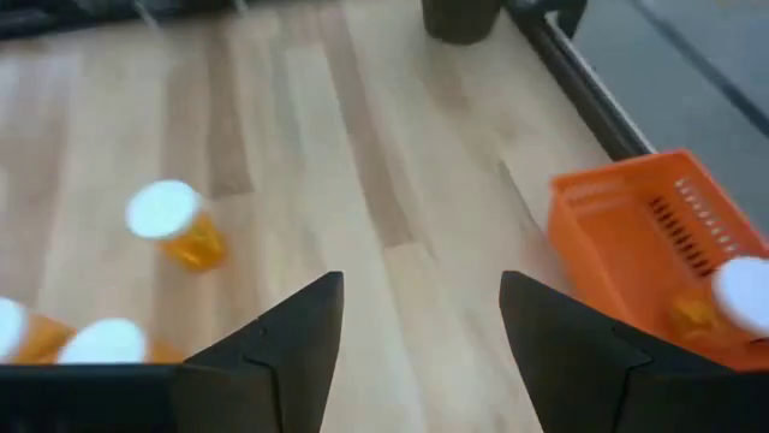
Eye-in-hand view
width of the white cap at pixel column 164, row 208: 0.048 meters
